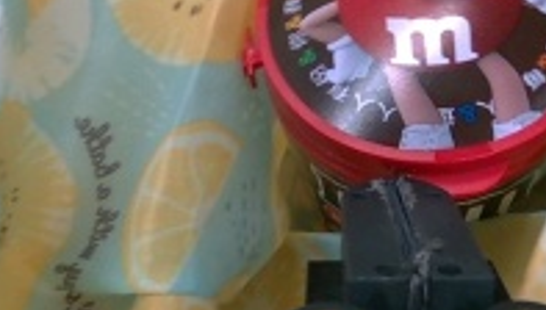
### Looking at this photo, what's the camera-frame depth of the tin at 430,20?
10.5 centimeters.

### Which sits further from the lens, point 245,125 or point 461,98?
Point 245,125.

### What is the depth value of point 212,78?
11.9 centimeters.

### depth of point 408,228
7.9 centimeters.

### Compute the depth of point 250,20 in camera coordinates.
12.3 centimeters.

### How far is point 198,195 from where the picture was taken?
11.7 centimeters.

